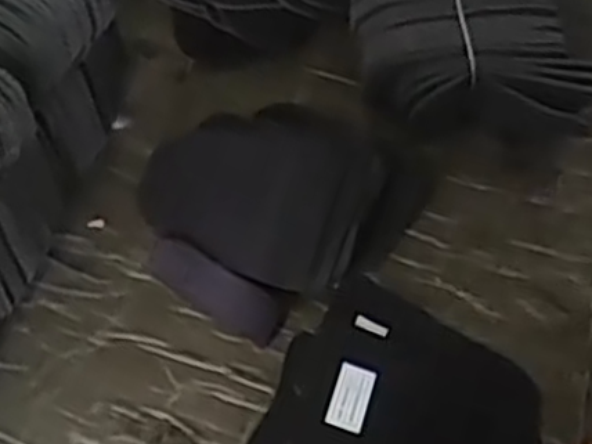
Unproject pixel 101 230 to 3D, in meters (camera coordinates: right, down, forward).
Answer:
(-0.138, 0.005, 0.657)

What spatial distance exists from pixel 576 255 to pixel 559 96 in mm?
112

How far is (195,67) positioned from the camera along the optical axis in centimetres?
74.3

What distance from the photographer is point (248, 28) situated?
29.72 inches

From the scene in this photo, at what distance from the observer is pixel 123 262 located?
643mm

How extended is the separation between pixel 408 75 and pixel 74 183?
0.252m

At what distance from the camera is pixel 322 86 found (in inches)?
29.66

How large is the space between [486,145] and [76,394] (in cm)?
35.6

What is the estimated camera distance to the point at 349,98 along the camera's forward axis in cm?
74.6

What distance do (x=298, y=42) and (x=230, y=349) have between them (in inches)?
10.85

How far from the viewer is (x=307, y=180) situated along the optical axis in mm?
615

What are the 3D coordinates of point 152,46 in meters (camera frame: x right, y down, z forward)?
(-0.120, -0.147, 0.762)

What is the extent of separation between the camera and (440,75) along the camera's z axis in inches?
26.45

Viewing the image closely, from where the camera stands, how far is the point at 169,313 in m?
0.622

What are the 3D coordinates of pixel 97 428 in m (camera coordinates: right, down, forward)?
(-0.120, 0.123, 0.574)

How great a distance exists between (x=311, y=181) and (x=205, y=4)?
22.5cm

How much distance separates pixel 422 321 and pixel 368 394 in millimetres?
70

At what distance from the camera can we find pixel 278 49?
757 millimetres
